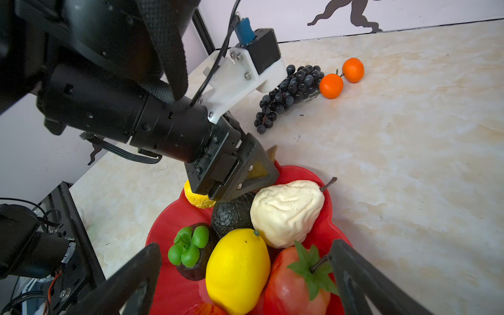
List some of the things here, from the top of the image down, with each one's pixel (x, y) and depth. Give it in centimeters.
1. small orange fruit: [353, 70], 33.4 cm
2. black grape bunch: [300, 85], 35.6 cm
3. small orange fruit: [331, 86], 33.2 cm
4. dark green avocado: [226, 217], 22.2 cm
5. yellow fruit: [238, 269], 16.7 cm
6. dark green avocado: [197, 272], 20.9 cm
7. red tomato: [286, 293], 14.9 cm
8. red plate: [174, 294], 22.2 cm

